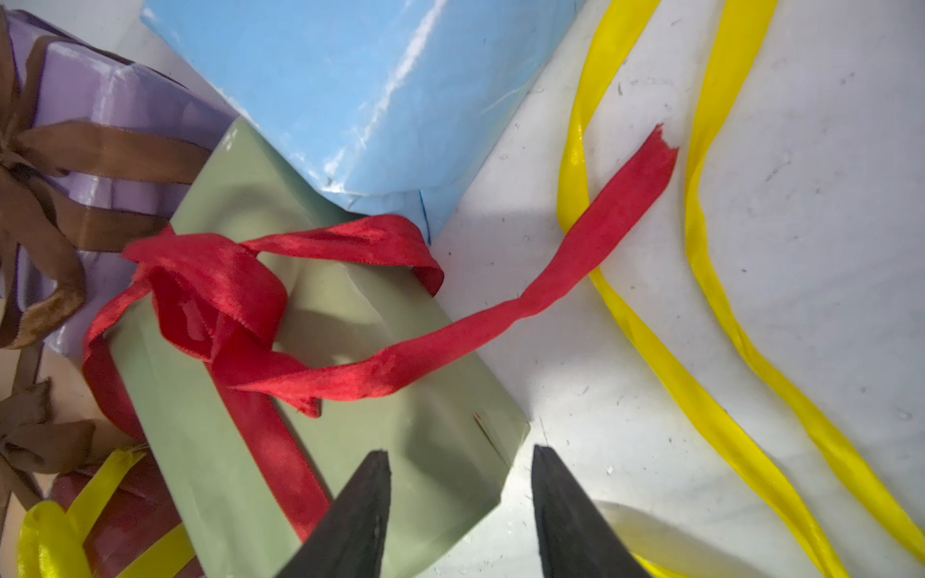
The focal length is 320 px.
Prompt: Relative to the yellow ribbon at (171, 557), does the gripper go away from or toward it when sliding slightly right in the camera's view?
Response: away from

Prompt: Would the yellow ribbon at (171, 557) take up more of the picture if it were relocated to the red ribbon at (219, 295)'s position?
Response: yes

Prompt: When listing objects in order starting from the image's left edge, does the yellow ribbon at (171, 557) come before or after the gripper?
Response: before

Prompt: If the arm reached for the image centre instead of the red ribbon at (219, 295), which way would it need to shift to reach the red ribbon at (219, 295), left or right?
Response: left

